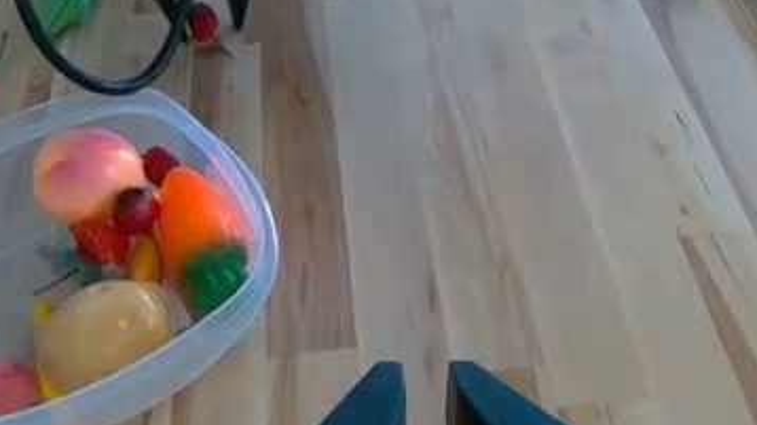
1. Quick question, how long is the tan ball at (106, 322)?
About 5.8 cm
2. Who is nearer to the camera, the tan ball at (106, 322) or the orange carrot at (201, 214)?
The tan ball
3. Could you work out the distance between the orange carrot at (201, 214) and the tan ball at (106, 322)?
About 7.2 cm
